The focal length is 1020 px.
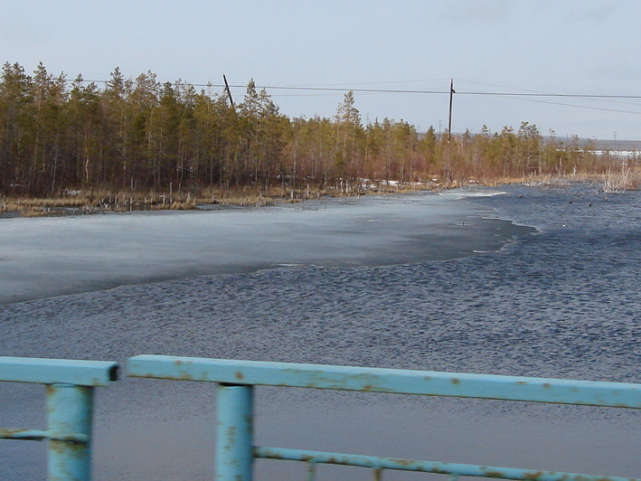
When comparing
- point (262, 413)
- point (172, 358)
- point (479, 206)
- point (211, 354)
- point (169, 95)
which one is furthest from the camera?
point (169, 95)

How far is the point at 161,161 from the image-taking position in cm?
7181

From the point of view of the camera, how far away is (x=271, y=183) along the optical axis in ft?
255

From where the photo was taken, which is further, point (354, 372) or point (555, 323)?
point (555, 323)

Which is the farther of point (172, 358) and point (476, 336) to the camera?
point (476, 336)

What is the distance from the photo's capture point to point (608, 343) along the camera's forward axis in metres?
15.2

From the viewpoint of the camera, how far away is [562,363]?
13738 millimetres

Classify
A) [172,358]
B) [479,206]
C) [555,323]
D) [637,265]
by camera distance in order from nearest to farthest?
1. [172,358]
2. [555,323]
3. [637,265]
4. [479,206]

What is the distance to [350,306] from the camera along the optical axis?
59.4ft

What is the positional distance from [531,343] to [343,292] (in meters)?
5.41

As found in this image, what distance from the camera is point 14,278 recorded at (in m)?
21.2

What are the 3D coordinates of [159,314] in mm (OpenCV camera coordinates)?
(-2664, 1211, 17043)

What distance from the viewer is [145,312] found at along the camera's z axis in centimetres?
1725

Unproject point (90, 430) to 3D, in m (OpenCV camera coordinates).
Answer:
(-0.52, 0.43, 2.35)

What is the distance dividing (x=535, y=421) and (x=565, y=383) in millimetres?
8763

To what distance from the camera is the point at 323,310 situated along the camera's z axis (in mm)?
17604

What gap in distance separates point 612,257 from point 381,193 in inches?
1770

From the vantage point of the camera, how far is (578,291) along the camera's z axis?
68.3 ft

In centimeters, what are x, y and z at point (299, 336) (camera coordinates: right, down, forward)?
(-31, 141, 1518)

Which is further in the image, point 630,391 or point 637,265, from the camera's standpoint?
point 637,265

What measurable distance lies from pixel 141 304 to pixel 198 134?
56.3 meters

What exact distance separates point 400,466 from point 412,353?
38.3ft

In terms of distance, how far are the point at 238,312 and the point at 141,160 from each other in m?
55.5
